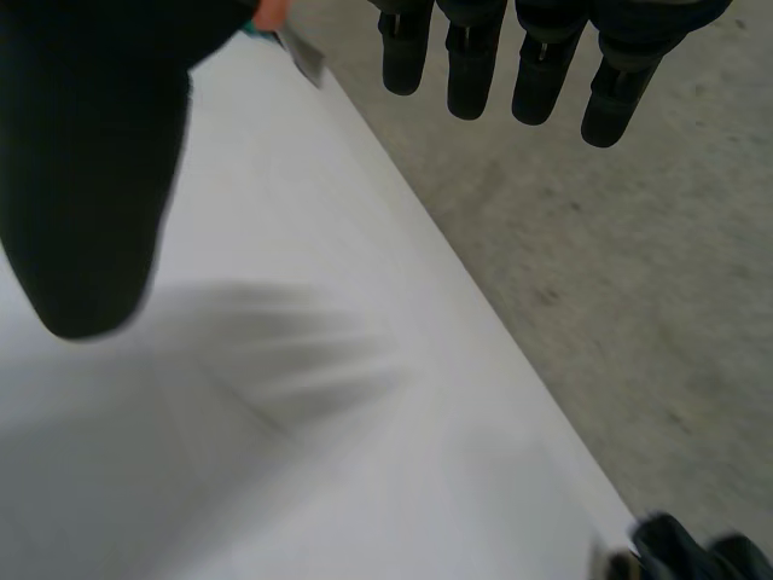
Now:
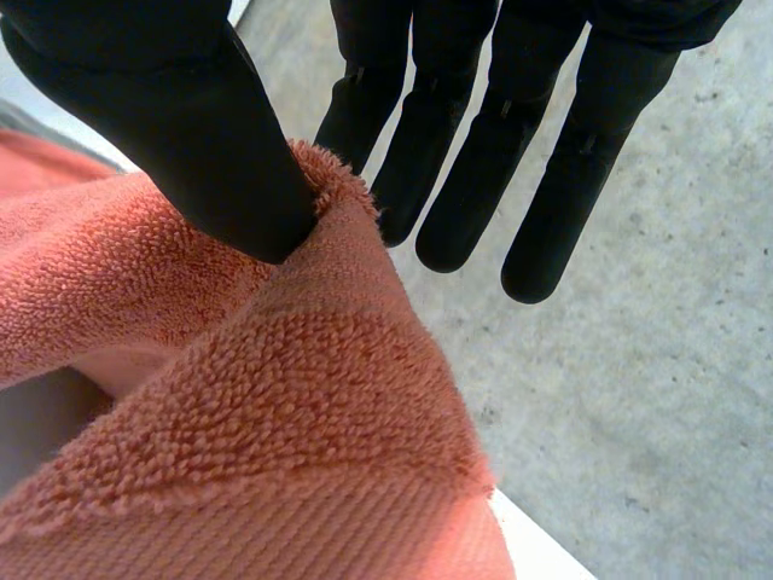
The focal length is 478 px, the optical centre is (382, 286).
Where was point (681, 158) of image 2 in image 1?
out of view
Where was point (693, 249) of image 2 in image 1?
out of view
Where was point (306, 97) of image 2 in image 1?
out of view
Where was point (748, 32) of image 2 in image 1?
out of view
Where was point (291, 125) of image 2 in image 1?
out of view
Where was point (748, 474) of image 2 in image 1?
out of view
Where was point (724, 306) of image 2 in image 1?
out of view
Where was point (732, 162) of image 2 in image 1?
out of view
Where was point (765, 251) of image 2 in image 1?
out of view
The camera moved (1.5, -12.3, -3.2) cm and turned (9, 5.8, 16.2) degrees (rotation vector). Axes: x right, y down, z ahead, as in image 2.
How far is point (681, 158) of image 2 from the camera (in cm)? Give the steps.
Match in image 1: out of view, so can't triangulate
Depth: about 58.7 cm
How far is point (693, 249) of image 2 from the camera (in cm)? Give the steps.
Match in image 1: out of view, so can't triangulate
Depth: about 57.7 cm
